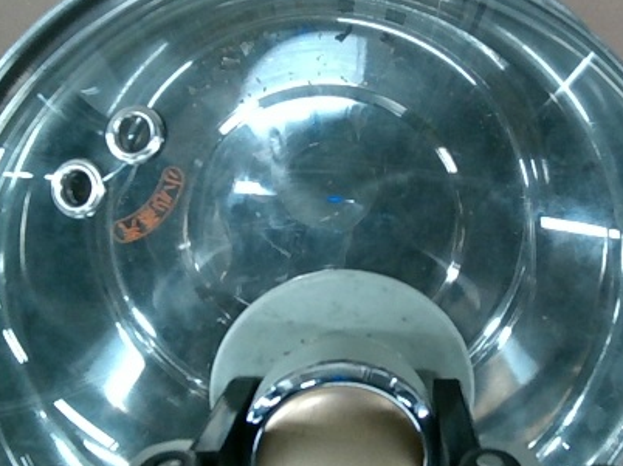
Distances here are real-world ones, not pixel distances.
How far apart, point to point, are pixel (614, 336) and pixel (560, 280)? Approximately 0.9 inches.
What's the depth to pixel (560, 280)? That's 7.2 inches.
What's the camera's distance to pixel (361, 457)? I'd say 5.3 inches.
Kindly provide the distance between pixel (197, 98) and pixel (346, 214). The distance is about 2.2 inches.
